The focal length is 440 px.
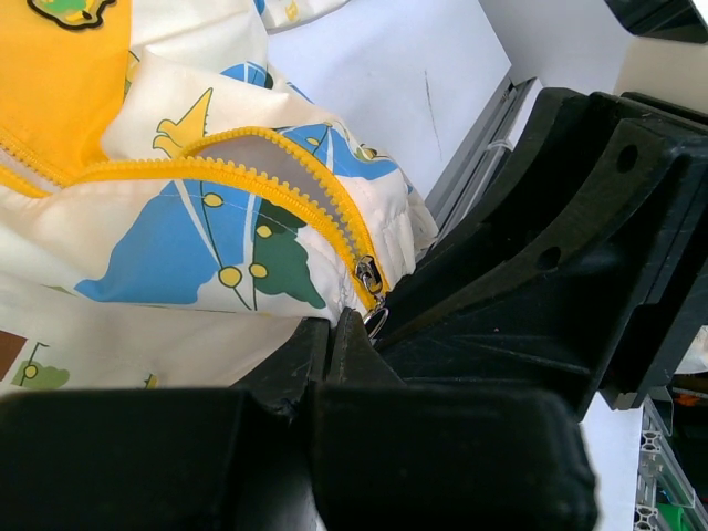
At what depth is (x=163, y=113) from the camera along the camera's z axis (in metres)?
0.220

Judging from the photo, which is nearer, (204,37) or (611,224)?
(611,224)

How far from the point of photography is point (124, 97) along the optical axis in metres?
0.232

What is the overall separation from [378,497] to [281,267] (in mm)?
108

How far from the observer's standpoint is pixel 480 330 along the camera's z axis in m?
0.150

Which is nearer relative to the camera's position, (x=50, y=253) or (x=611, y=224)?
(x=611, y=224)

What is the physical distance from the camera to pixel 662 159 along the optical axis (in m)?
0.108

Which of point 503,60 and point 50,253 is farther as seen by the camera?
point 503,60

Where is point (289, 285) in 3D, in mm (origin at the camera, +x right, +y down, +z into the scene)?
(-20, 5, 132)

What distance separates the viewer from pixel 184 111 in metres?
0.222

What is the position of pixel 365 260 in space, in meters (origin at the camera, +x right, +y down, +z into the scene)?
(0.004, -0.003, 0.153)

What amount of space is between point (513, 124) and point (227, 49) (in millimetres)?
415

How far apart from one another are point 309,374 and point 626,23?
0.161 metres

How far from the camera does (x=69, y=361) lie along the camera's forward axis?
0.198 metres

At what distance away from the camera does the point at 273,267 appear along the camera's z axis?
0.134m

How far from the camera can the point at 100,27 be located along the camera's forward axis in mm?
225

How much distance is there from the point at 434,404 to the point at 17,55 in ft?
0.851

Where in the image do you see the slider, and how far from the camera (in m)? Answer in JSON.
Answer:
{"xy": [367, 276], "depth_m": 0.154}
